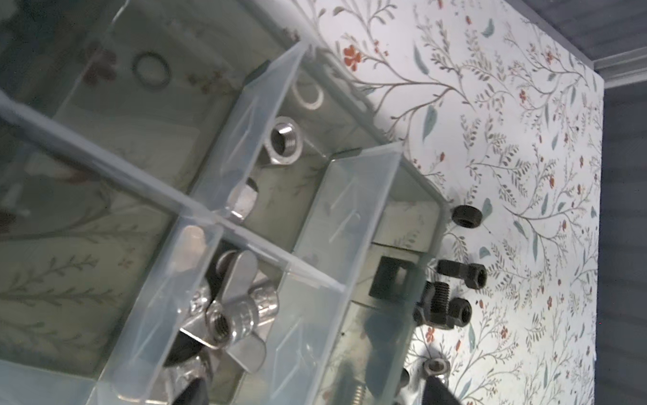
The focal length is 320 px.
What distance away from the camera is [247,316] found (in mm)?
143

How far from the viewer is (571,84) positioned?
46.8 cm

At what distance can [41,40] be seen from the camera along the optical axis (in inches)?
3.57

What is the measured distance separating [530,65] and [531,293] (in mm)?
254

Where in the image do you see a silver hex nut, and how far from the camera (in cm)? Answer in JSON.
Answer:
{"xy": [283, 139], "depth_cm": 17.8}

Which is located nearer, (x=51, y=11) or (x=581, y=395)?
(x=51, y=11)

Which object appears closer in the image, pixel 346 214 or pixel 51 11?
pixel 51 11

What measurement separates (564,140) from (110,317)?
21.54 inches

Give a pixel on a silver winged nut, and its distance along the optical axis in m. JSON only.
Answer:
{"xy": [224, 318], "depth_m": 0.144}

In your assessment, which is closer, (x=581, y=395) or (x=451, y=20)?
(x=451, y=20)

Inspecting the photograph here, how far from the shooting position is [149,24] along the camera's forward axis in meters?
0.142

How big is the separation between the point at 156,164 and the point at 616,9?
587 mm

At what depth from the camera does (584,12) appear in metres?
0.443

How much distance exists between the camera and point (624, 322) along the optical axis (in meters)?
0.565

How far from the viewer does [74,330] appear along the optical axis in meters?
0.126

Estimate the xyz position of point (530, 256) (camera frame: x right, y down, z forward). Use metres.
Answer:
(0.250, 0.062, 0.396)

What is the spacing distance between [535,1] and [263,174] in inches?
17.48

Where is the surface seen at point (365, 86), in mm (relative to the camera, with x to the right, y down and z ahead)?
(28, -75, 226)

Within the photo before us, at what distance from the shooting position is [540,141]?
407 mm
